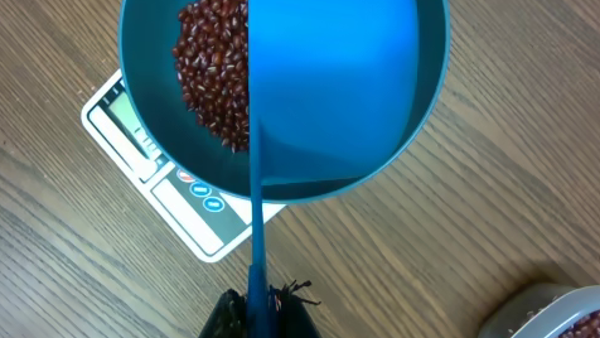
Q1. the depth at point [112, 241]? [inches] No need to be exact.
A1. 12in, roughly.

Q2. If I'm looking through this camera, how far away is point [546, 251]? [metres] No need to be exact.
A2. About 0.32m from the camera.

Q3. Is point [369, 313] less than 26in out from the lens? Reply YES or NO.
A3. YES

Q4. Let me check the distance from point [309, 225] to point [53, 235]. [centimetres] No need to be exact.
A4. Looks like 20cm.

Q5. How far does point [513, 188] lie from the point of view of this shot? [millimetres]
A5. I'd estimate 315mm.

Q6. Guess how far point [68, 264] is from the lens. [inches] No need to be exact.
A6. Somewhere near 12in.

